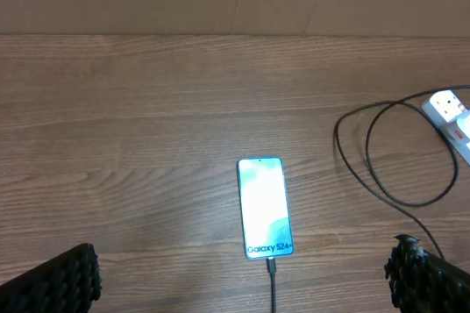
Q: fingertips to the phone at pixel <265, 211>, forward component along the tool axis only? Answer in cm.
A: 29.9 centimetres
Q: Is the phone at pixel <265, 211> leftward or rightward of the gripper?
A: right
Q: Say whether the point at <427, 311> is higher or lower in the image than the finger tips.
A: lower
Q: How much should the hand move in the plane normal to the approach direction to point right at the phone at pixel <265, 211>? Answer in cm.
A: 4.7 centimetres right and 20.3 centimetres down
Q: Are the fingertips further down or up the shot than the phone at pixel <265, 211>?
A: down
